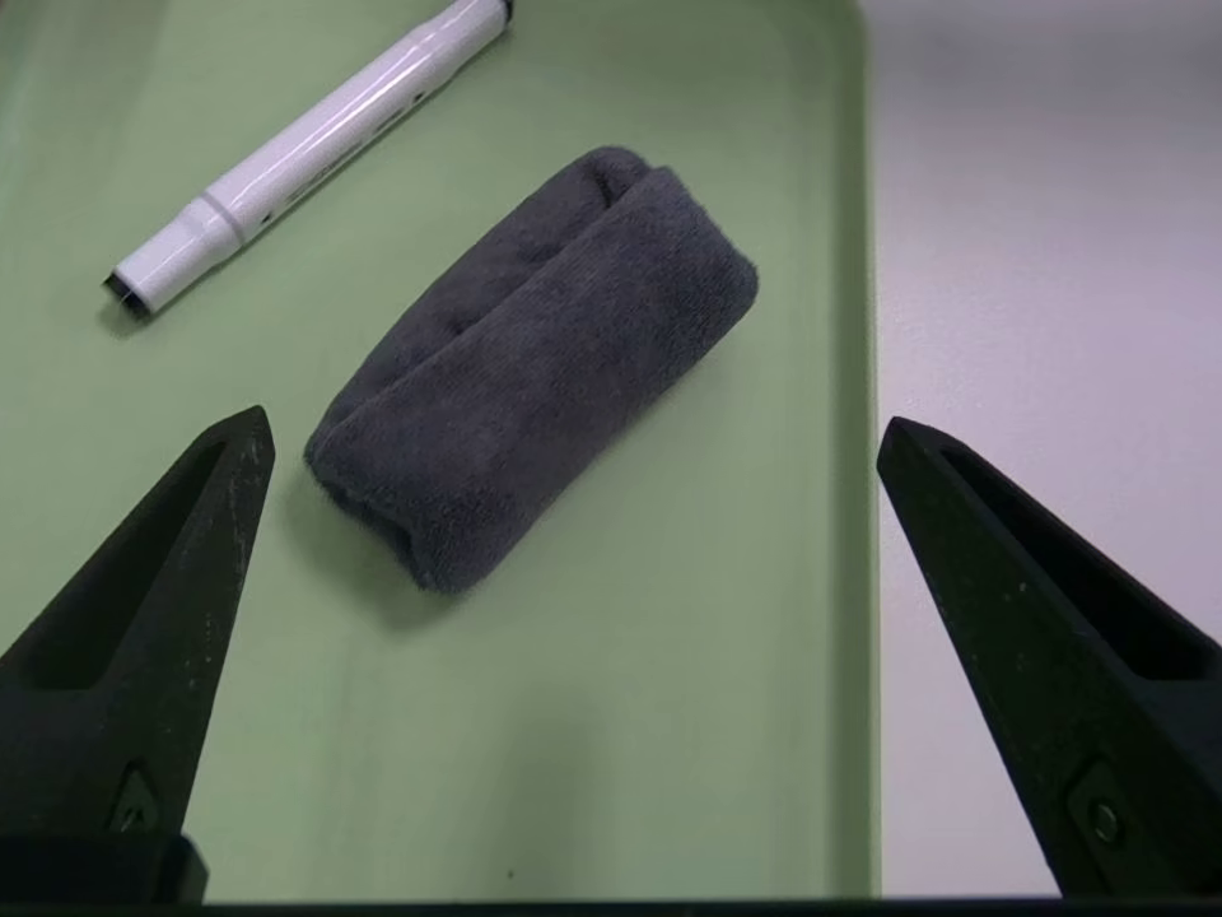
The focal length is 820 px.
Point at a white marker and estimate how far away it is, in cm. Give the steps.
Location: (360, 110)
Edge pixels: (293, 124), (332, 172)
Size in the image = sqrt((332 - 293)^2 + (172 - 124)^2) = 62 px
True size ≈ 1.7 cm
Distance = focal length * true size / size in the image = 820 * 1.7 / 62 = 22.5 cm
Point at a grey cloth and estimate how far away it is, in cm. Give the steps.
Location: (598, 291)
Edge pixels: (365, 523), (689, 197)
Size in the image = sqrt((689 - 365)^2 + (523 - 197)^2) = 460 px
True size ≈ 11.3 cm
Distance = focal length * true size / size in the image = 820 * 11.3 / 460 = 20.1 cm
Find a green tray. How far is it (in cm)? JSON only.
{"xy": [582, 734], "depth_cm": 20.6}
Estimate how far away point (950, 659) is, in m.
0.220
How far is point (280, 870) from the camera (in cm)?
19.1
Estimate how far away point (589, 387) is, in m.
0.189
